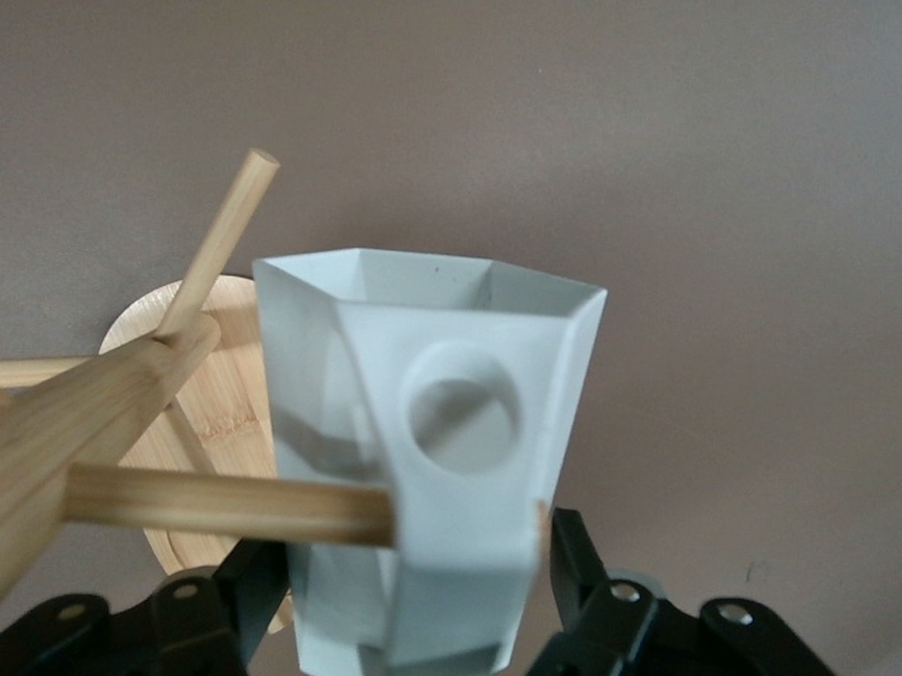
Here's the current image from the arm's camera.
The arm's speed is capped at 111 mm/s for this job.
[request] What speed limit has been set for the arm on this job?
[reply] 111 mm/s
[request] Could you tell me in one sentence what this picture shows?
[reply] A pale, faceted cup with a round dimple on its side is between two black gripper jaws, beside a wooden stand with pegs and a round base, against a plain brownish-grey surface.
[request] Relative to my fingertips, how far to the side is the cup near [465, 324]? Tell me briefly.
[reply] Around 1.3 centimeters to the right.
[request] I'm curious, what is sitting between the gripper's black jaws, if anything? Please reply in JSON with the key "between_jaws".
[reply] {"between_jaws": "pale white-blue faceted cup"}
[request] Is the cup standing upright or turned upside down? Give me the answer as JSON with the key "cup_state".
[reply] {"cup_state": "upright"}
